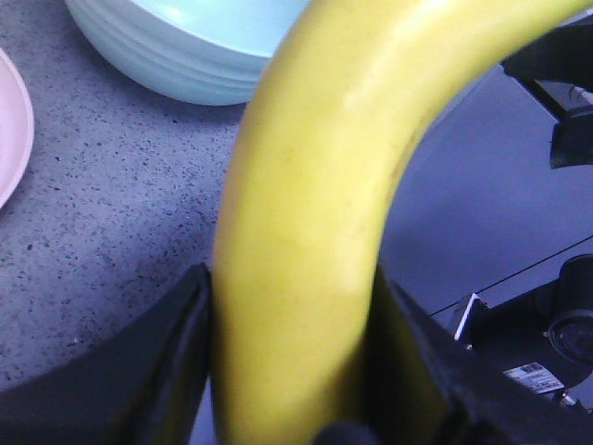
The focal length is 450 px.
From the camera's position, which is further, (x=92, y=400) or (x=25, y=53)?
(x=25, y=53)

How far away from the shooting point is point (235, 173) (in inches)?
3.88

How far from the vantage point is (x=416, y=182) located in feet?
3.717

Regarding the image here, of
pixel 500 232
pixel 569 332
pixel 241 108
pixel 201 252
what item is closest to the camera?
pixel 201 252

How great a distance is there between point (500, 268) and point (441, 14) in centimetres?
116.0

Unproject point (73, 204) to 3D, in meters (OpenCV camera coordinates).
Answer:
(-0.127, 0.001, 0.261)

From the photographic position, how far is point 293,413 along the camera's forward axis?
0.098 m

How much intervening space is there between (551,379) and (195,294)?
18.45 inches

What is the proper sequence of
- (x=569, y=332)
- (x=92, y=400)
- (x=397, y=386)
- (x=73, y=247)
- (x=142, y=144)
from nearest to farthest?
(x=92, y=400), (x=397, y=386), (x=73, y=247), (x=142, y=144), (x=569, y=332)

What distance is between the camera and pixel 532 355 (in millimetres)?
452

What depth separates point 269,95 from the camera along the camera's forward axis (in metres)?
0.095

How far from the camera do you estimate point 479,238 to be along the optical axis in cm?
111.9

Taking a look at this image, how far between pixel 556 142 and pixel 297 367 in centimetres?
18.4

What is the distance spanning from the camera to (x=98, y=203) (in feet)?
0.880

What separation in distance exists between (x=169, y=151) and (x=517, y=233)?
3.147 feet

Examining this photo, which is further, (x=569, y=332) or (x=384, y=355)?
(x=569, y=332)

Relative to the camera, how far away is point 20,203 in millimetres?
247

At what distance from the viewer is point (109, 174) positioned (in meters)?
0.281

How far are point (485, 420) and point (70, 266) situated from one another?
0.759 ft

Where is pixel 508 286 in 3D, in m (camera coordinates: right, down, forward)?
(0.525, 0.211, 1.139)

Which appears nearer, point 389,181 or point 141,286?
point 389,181

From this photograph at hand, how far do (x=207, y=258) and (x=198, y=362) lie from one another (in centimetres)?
18.6

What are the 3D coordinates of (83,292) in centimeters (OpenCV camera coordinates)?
(-11.1, 4.7, 23.8)
